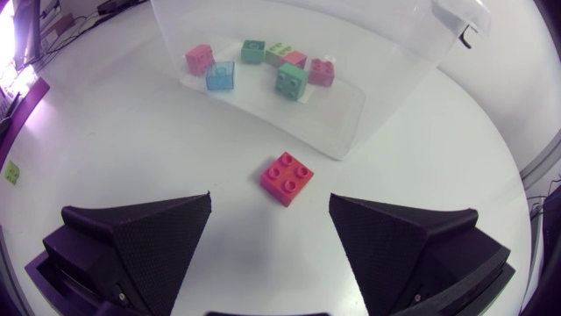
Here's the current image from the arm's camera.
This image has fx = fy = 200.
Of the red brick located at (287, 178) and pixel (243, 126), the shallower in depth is the red brick located at (287, 178).
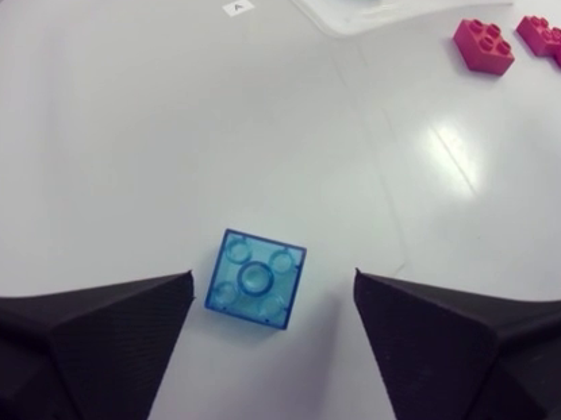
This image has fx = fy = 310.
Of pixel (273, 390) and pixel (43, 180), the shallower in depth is pixel (273, 390).
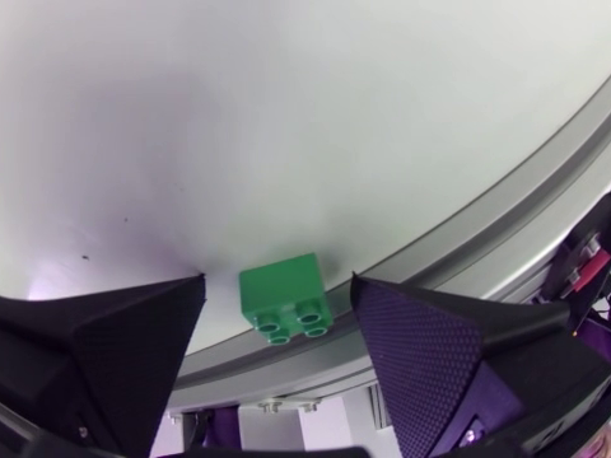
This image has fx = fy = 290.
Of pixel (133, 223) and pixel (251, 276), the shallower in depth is pixel (133, 223).
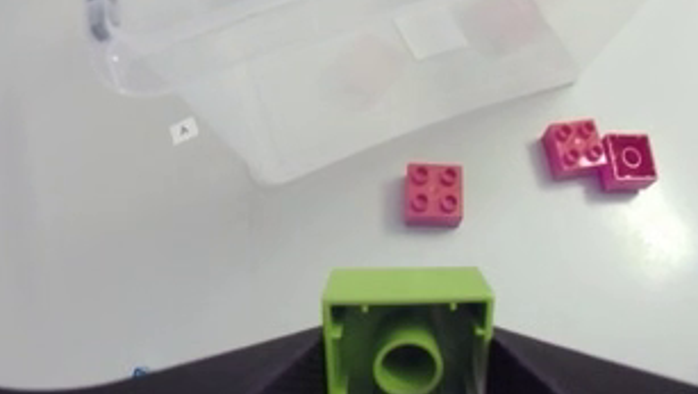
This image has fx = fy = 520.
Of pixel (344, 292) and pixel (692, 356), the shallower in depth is pixel (344, 292).
